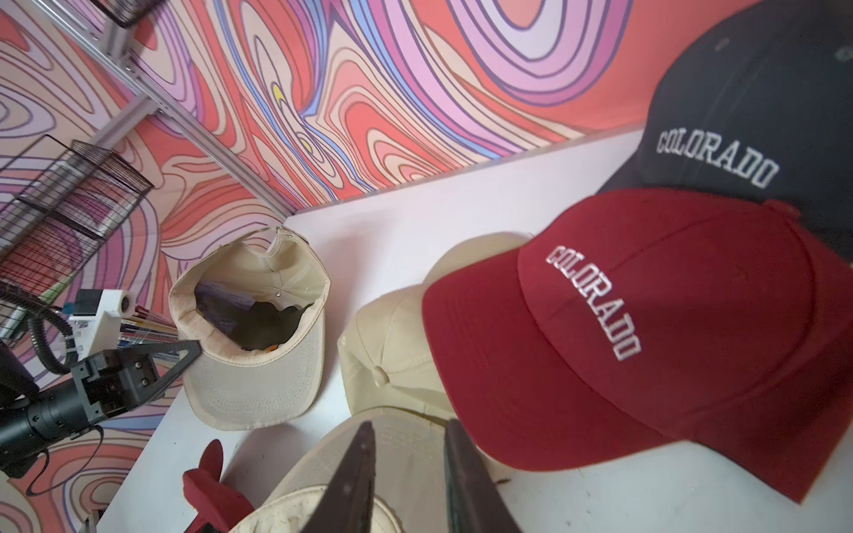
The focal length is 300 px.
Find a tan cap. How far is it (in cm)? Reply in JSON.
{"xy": [253, 389], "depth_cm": 39.2}
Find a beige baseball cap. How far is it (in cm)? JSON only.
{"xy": [282, 515], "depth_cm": 24.8}
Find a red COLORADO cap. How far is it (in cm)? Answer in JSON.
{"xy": [662, 324], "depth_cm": 17.0}
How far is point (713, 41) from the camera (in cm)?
21.8
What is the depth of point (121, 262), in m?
0.64
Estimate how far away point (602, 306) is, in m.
0.18
